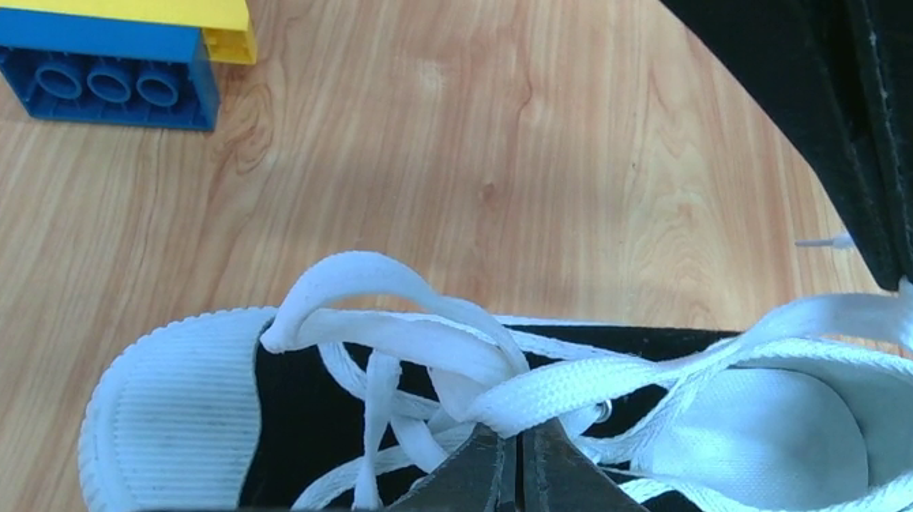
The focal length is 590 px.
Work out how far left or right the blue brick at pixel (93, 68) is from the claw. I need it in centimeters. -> left 15.4
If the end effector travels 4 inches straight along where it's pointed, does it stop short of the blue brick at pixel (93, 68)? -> Yes
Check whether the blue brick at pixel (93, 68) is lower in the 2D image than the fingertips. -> No
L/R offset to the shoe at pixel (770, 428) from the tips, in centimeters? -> right 7.6
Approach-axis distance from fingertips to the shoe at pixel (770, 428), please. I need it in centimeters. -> 1.1
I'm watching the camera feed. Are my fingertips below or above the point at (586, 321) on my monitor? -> Below
